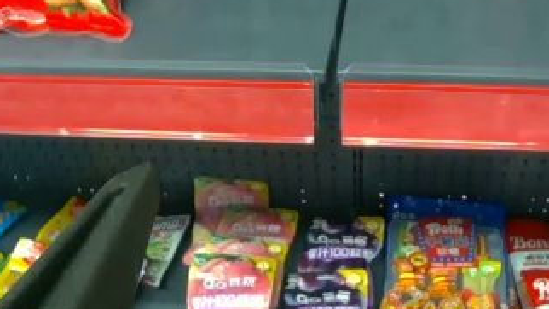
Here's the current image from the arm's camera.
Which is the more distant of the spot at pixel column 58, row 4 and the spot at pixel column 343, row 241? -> spot at pixel column 343, row 241
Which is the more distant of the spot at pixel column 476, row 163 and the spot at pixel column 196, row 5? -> spot at pixel column 476, row 163
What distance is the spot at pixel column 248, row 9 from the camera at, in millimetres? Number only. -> 445
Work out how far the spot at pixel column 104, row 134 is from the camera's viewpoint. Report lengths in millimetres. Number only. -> 397
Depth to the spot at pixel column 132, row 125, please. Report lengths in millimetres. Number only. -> 391
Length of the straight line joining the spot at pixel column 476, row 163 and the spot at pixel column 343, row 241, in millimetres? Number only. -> 208
